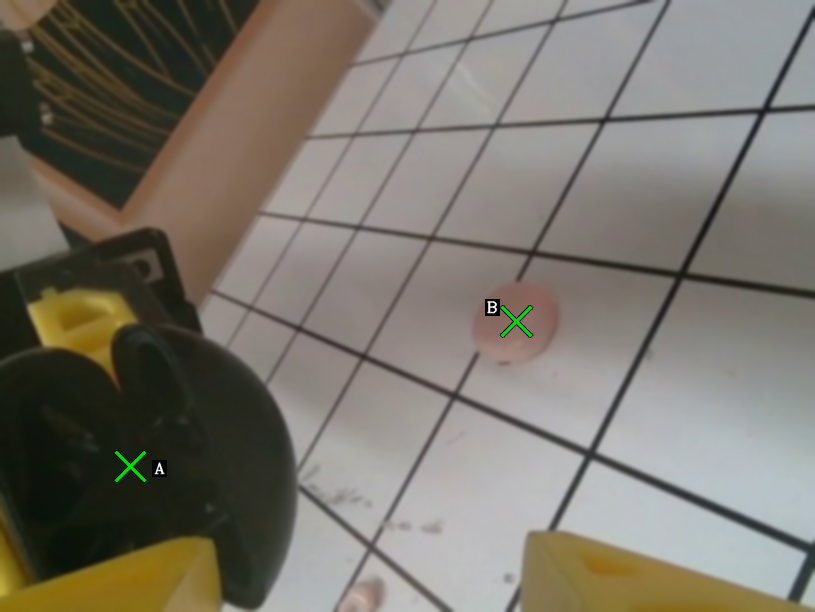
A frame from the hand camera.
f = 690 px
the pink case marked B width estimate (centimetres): 4.9
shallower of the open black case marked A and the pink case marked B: open black case
